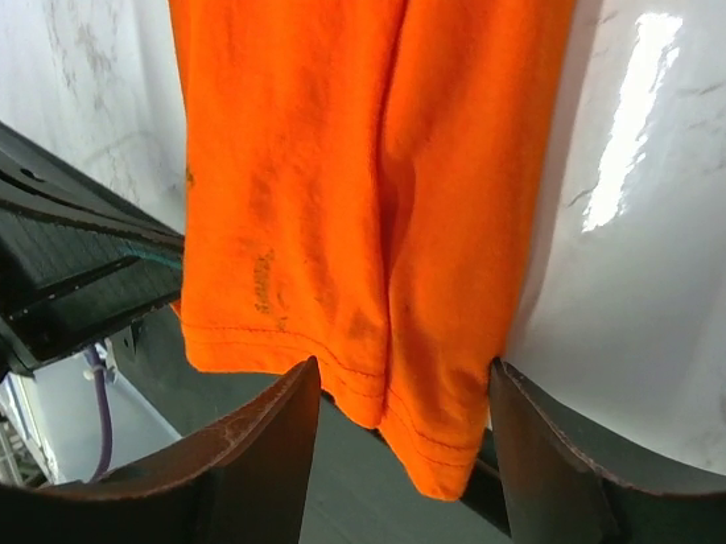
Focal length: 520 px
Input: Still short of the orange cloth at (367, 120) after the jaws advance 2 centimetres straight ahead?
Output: yes
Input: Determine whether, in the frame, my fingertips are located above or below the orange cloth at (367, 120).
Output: below
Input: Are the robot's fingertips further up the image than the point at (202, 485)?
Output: yes
